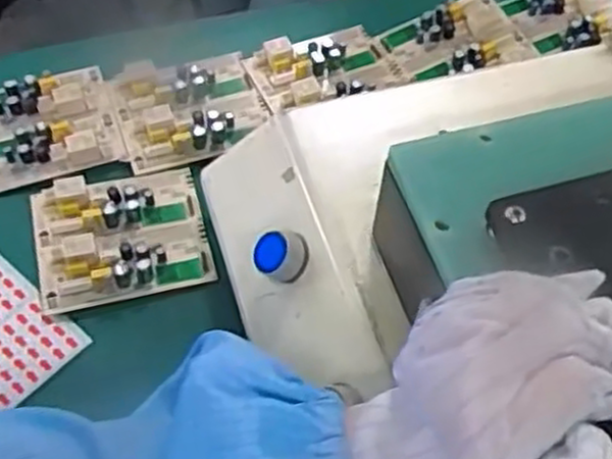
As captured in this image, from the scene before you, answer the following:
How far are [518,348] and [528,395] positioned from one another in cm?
1.7

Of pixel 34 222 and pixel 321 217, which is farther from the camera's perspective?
pixel 34 222

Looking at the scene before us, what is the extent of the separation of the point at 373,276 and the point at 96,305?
0.605 ft

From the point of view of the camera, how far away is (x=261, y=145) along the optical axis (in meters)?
0.499

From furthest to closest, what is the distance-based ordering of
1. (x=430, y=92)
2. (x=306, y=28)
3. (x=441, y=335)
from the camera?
(x=306, y=28) → (x=430, y=92) → (x=441, y=335)

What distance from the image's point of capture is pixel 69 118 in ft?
1.877

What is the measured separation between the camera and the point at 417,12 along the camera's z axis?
64.6 cm

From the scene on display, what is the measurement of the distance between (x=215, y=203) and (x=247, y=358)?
16.8cm

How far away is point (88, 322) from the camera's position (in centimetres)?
50.2

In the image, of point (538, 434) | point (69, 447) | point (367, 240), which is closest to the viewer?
point (538, 434)

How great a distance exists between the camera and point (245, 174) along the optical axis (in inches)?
19.57

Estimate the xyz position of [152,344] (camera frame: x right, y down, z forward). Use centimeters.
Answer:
(-9.6, 7.2, 49.3)

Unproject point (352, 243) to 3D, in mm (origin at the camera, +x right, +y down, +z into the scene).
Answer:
(26, 8, 446)

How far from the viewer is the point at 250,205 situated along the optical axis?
0.488 metres

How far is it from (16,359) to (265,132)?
0.680 ft

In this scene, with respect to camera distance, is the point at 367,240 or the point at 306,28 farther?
the point at 306,28

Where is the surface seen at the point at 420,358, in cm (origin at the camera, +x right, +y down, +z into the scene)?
(4.7, 5.2, 31.7)

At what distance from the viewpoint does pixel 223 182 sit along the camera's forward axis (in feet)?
1.664

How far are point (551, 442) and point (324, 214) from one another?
21.6 cm

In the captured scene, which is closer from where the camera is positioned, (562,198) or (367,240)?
(562,198)

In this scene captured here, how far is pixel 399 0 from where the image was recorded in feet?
2.141

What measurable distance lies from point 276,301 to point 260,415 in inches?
5.14

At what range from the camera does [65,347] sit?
48.8cm
